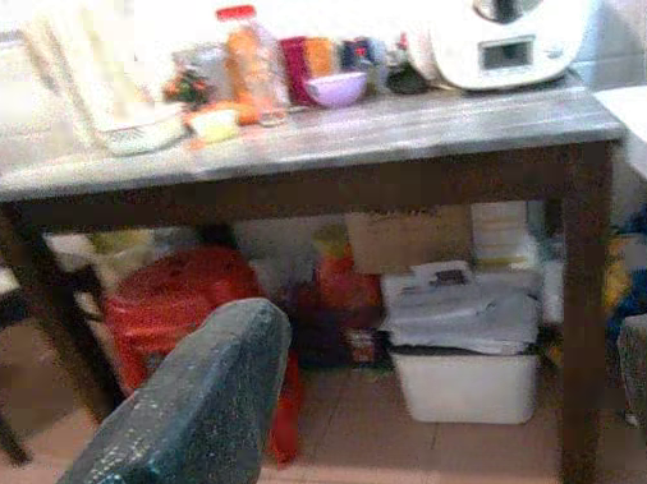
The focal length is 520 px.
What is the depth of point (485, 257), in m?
1.257
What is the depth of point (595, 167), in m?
0.671
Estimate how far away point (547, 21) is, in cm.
94.7
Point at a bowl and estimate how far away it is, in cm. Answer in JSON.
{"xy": [336, 90], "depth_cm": 111.1}
